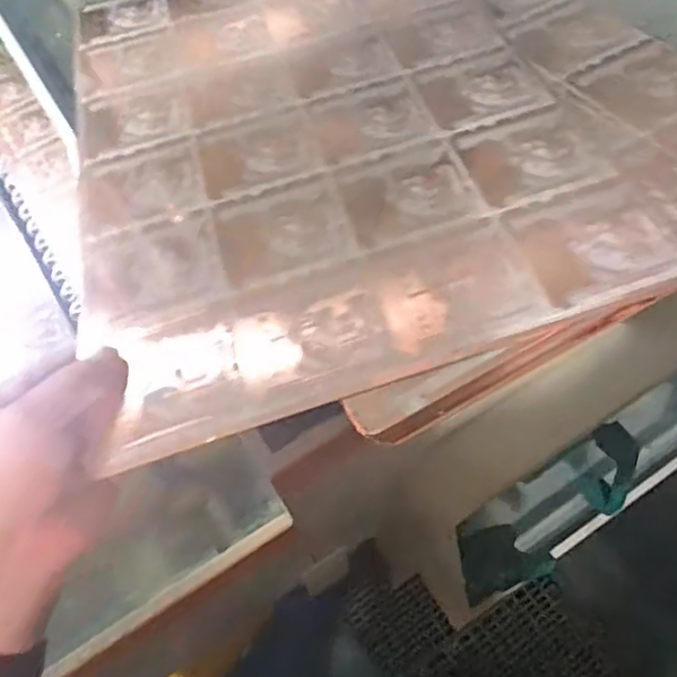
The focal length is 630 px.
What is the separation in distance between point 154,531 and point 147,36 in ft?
1.415

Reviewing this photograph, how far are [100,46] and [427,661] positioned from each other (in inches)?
46.87

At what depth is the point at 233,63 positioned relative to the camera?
1.708ft

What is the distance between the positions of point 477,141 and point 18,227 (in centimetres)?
53.9

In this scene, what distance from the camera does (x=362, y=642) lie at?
1260mm

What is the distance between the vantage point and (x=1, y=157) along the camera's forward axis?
763mm

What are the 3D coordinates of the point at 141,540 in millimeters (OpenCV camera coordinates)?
(-165, 170, 532)

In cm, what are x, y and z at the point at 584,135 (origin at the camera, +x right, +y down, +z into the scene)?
(16.2, -13.4, 40.7)

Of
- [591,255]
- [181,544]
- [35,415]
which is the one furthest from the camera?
[181,544]

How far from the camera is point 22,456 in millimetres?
313

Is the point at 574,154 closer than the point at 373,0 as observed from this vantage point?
Yes

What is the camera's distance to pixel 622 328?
1.846 feet

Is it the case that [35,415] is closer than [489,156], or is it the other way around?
[35,415]

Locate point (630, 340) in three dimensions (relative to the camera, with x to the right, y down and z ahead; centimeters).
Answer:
(26.4, 0.2, 56.3)

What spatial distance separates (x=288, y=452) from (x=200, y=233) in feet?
0.504

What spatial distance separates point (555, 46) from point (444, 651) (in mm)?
1143

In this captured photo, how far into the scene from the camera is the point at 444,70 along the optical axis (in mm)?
476

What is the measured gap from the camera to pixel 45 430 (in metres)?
0.320

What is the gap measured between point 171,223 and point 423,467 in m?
0.304

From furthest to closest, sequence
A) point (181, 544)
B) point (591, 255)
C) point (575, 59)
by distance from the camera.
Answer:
1. point (181, 544)
2. point (575, 59)
3. point (591, 255)

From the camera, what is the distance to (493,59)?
1.555ft

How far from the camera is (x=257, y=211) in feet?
1.361

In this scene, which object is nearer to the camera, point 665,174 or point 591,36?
point 665,174
